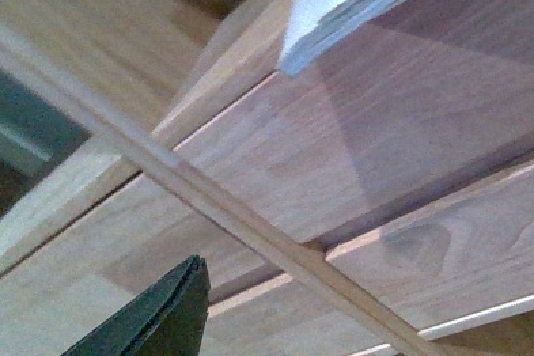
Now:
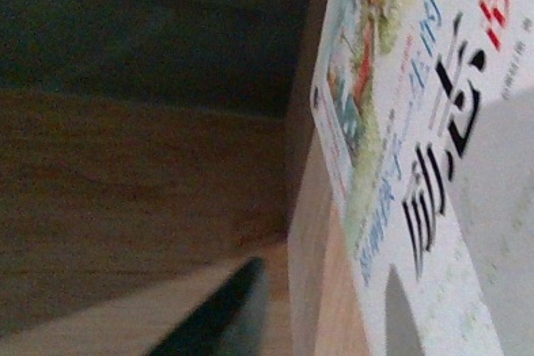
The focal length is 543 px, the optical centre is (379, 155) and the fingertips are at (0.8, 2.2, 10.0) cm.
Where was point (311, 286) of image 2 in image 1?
[234, 34]
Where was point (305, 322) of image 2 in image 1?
[214, 53]
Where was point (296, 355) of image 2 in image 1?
[195, 70]
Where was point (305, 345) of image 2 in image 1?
[208, 62]
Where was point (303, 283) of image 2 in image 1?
[225, 36]
